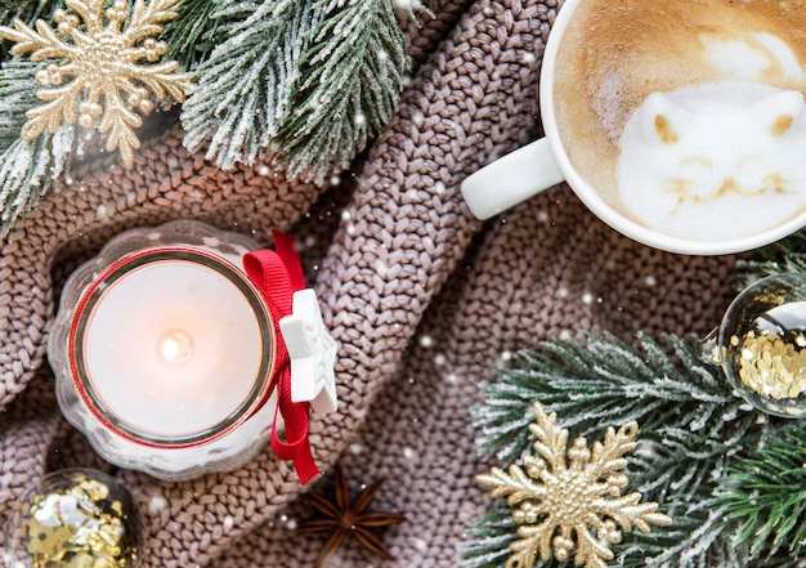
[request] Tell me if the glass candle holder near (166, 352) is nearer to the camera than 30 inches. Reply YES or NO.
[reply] YES
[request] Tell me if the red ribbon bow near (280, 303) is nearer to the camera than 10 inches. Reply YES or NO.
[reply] NO
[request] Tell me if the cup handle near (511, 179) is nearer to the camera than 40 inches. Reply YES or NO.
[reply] YES
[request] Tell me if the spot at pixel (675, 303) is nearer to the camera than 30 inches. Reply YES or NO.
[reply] YES
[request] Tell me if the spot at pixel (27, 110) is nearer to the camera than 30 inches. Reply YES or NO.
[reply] YES
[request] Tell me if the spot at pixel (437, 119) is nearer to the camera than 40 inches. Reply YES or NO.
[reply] YES
